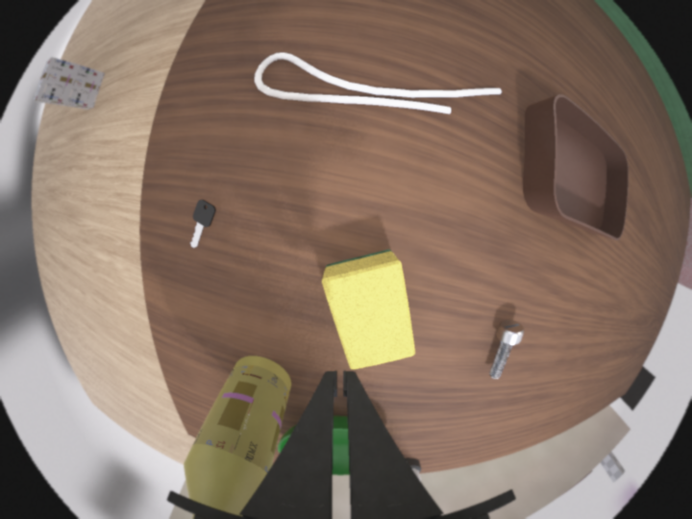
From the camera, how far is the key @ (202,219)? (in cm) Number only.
17.4

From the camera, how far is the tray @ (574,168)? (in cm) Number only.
15.6

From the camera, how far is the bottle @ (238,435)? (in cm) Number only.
12.4

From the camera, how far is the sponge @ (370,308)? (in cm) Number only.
16.1

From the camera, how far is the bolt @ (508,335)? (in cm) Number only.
18.4

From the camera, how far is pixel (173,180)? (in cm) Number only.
16.6

